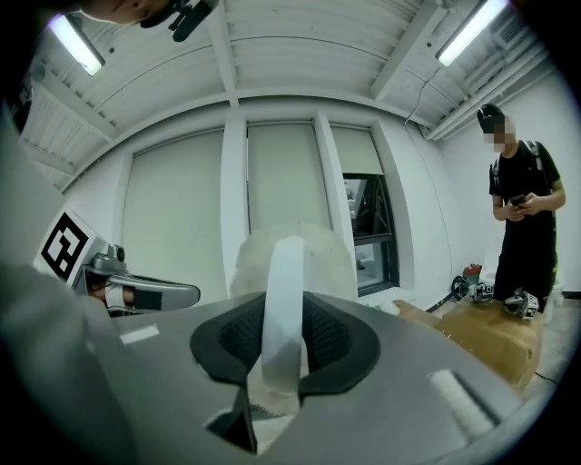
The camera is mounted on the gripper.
Does pixel <289, 163> or pixel <381, 260> sit farther from the camera? -> Pixel <381, 260>
Is the distance from the camera to pixel <228, 195> smaller than the distance from the camera to pixel <390, 153>? (yes/no) -> Yes
How far is pixel <207, 272> from me, looking through this camera? -> Roughly 1.17m
I want to know how far pixel <220, 126> is from the camera. -> Roughly 1.35m
Distance from camera to pixel <320, 213>: does it exceed 2.4m? (yes/no) -> No
Using depth, how far is pixel <207, 272> from pixel <220, 126>? -> Roughly 1.69m
